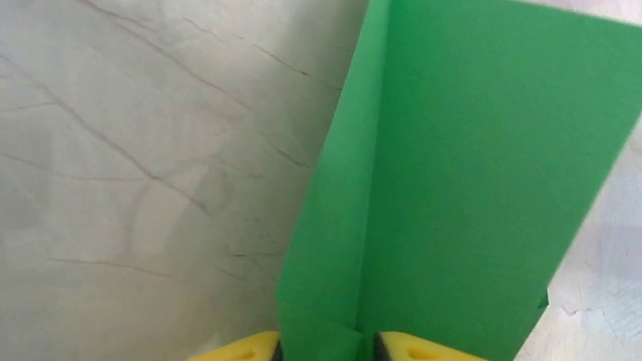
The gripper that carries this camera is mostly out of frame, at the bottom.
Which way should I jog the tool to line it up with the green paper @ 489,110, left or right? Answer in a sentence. With the gripper as reference, the green paper @ 489,110 sits to the right.
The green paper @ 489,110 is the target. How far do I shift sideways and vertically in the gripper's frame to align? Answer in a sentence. To center the green paper @ 489,110 on the tool axis, the gripper moves 3.9 centimeters to the right and 4.5 centimeters up.
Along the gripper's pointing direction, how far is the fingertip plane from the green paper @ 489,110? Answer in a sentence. Projected onto the approach axis, the distance from the fingertips to the green paper @ 489,110 comes to 3.6 centimeters.
